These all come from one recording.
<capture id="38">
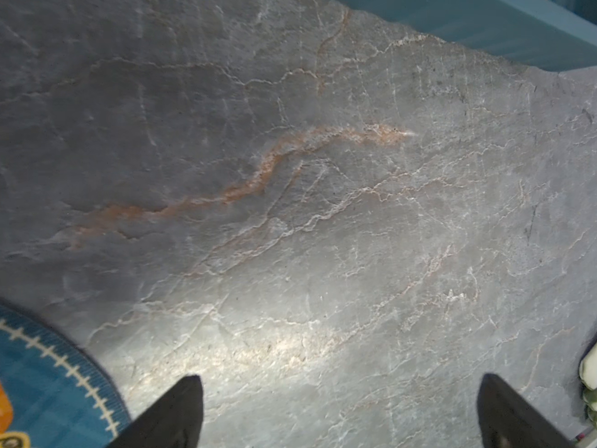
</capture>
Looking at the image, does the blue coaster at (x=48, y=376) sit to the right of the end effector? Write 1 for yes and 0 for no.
0
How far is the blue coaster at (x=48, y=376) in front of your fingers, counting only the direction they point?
0.5 in
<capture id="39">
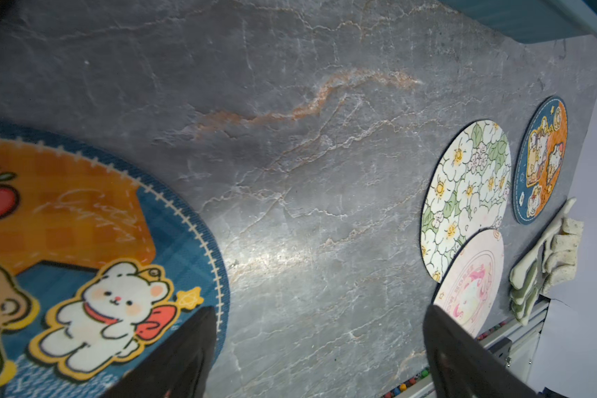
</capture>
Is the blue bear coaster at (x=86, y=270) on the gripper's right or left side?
left
